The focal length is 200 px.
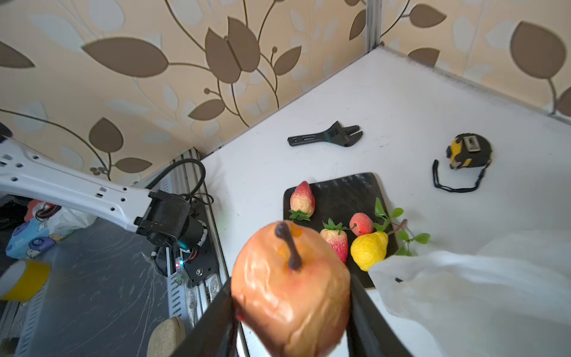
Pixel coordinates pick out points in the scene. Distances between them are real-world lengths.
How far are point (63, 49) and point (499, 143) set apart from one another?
908 mm

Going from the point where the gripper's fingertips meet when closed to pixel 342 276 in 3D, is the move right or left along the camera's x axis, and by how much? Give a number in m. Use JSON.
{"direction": "right", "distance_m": 0.022}

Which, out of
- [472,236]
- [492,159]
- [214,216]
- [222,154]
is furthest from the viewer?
[222,154]

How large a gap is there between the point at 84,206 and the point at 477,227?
2.077 feet

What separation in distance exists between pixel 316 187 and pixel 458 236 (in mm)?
258

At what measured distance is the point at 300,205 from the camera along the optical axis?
1.259 feet

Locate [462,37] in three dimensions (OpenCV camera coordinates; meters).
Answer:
(0.419, -0.313, 0.490)

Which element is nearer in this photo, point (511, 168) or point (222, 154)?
point (511, 168)

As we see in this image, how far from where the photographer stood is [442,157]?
416 millimetres

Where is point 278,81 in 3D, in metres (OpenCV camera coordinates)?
(-0.044, -0.291, 0.675)

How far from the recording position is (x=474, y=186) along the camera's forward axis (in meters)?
0.368

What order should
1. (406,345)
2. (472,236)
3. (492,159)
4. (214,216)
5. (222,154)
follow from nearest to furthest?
(406,345) < (472,236) < (492,159) < (214,216) < (222,154)

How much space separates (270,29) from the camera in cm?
56.6

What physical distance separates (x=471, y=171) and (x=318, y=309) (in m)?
0.460

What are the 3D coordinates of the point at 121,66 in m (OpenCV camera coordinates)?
(-0.404, -0.237, 0.473)

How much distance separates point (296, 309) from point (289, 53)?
69.2cm

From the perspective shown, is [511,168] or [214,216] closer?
[511,168]

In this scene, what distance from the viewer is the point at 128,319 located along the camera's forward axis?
0.418 meters

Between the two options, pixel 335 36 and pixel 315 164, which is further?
pixel 335 36

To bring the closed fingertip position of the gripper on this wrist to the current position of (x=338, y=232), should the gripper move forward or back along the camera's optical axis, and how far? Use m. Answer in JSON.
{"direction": "forward", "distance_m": 0.247}

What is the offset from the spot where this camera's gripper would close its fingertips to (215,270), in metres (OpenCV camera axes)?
(-0.157, 0.140, 0.322)

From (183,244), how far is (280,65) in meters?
0.552

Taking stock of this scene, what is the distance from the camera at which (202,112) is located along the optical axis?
62.3cm

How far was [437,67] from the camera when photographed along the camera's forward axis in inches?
22.89

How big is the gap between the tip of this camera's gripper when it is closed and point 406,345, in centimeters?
30.9

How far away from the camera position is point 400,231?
0.347 m

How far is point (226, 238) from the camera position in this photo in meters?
0.462
